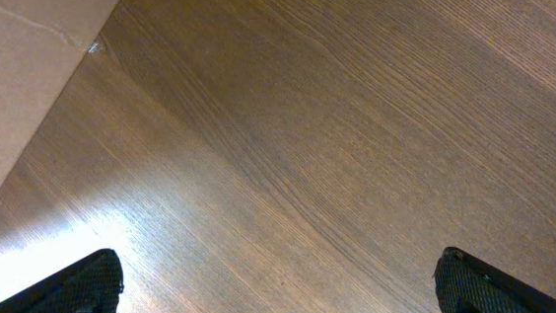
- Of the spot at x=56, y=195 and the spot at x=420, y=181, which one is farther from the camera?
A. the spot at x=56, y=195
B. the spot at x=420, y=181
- A
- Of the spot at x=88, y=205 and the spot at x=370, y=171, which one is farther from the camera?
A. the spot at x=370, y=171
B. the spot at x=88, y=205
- B
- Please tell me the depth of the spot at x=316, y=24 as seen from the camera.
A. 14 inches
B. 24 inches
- A
